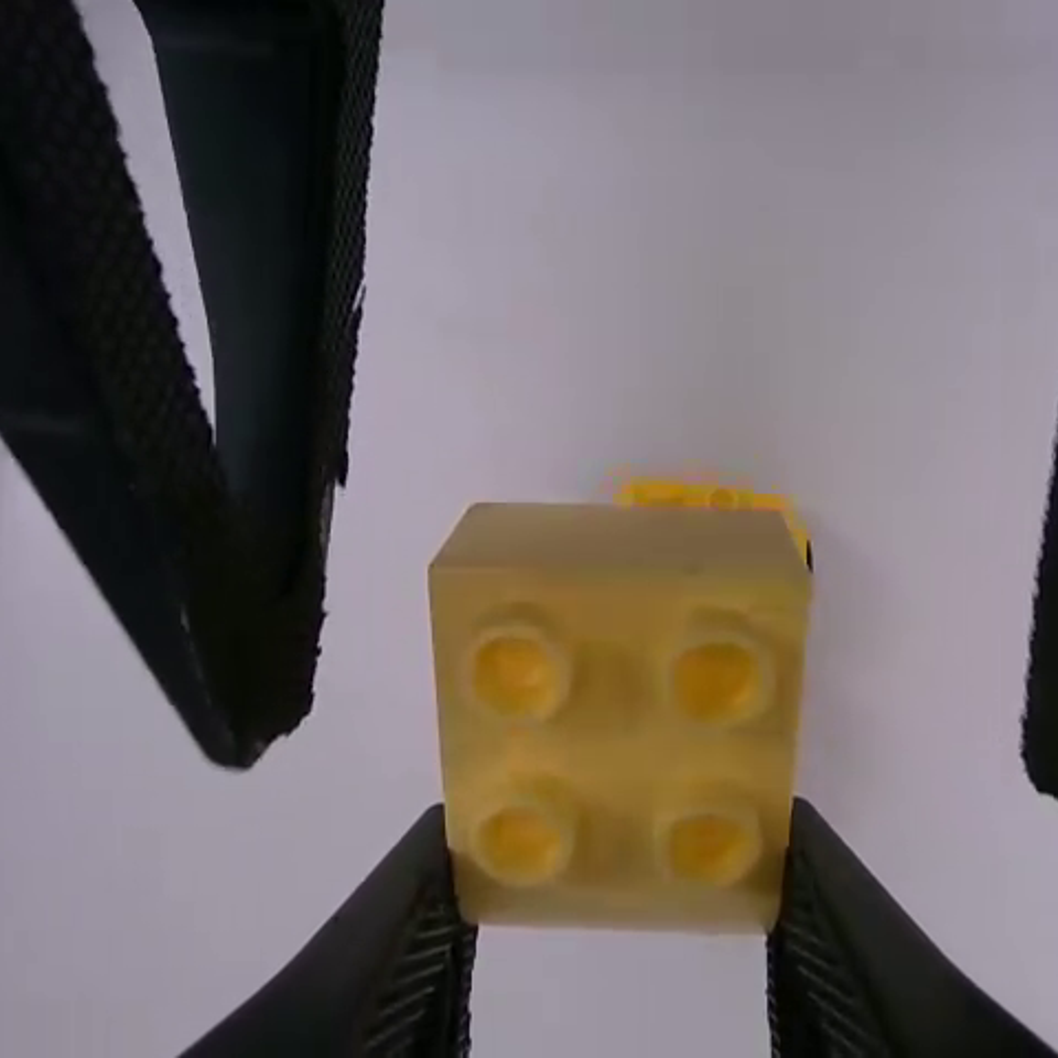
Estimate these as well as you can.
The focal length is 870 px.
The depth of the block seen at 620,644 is 73 mm.
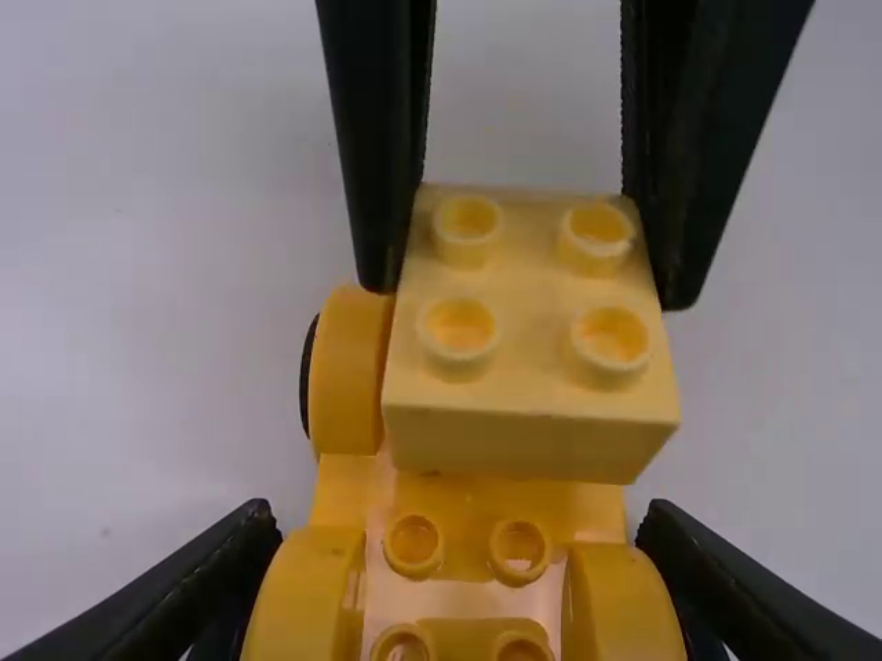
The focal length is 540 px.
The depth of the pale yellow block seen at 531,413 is 62 mm.
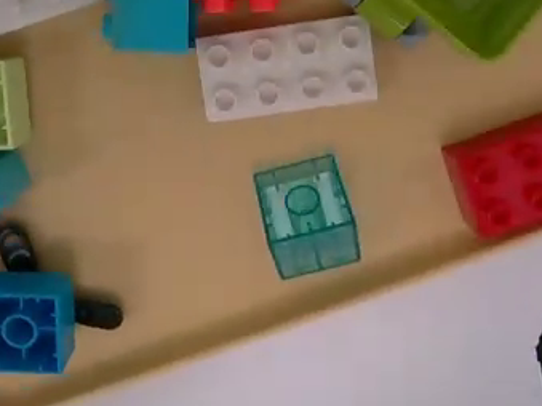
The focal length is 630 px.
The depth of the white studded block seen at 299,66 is 229 mm.
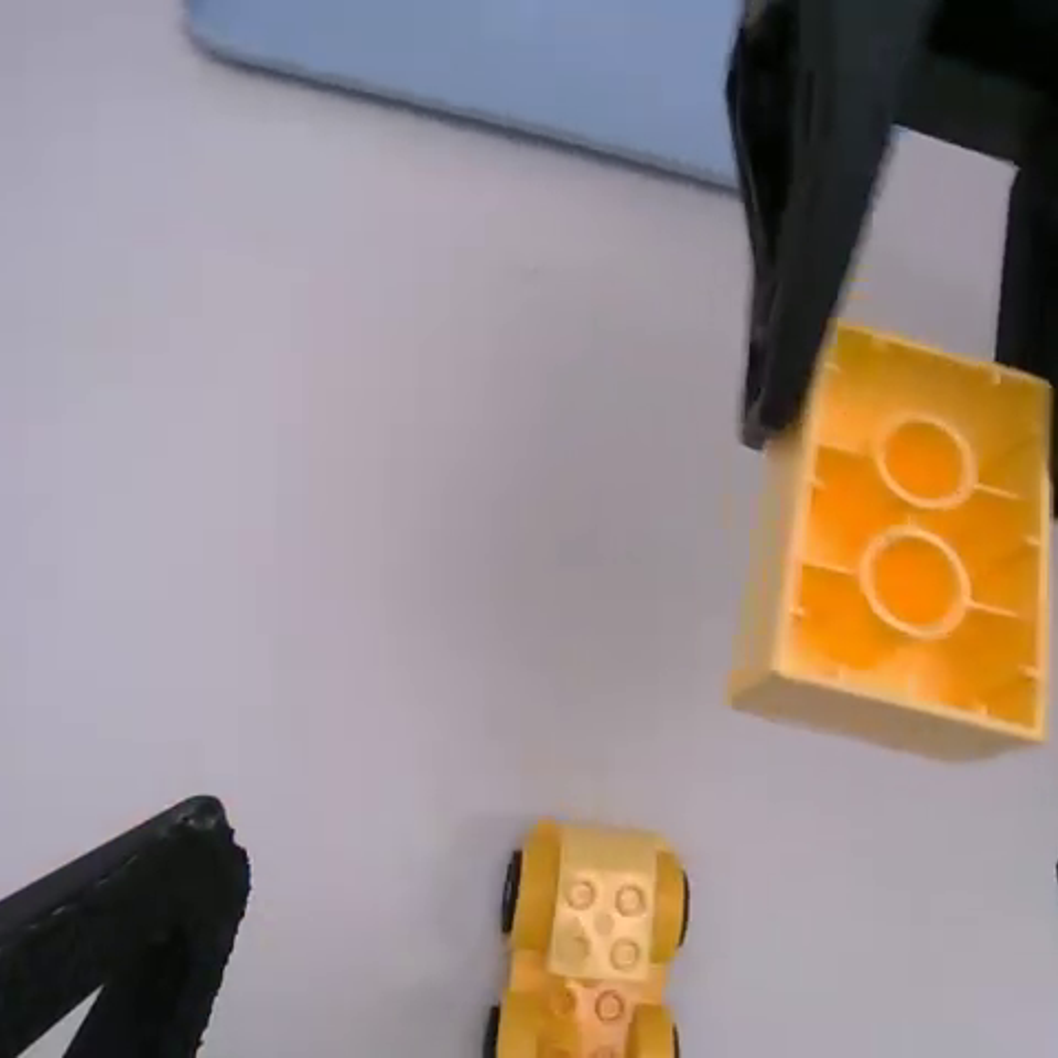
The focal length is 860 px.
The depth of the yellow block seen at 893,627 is 97 mm.
